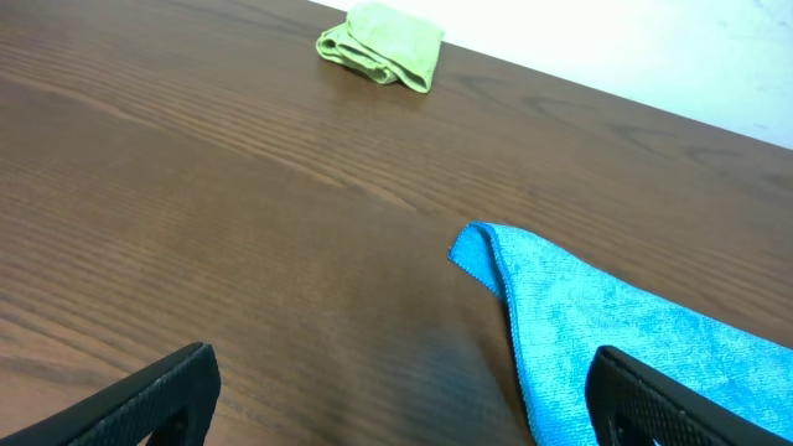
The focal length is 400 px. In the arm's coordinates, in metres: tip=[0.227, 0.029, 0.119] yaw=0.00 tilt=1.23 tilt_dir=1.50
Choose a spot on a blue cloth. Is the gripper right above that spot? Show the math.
Blue cloth: pixel (579, 310)
Going straight down, the gripper lands: below the picture
Offset right in the picture ≈ 0.138 m
Offset up in the picture ≈ 0.098 m
Picture right, in the arm's axes = (cos(yaw), sin(yaw)) = (cos(0.00), sin(0.00)) = (1.000, 0.000)
Picture up, in the arm's axes = (-sin(yaw), cos(yaw)) = (0.000, 1.000)
Move = offset right × picture right + offset up × picture up = 0.138 × (1.000, 0.000) + 0.098 × (0.000, 1.000) = (0.138, 0.098) m
New position = tip + move = (0.227, 0.029) + (0.138, 0.098) = (0.365, 0.127) m
Length of the move = √(0.138² + 0.098²) = 0.169 m
Lined up (within 0.02 m)? 0.169 ≥ 0.02, so no
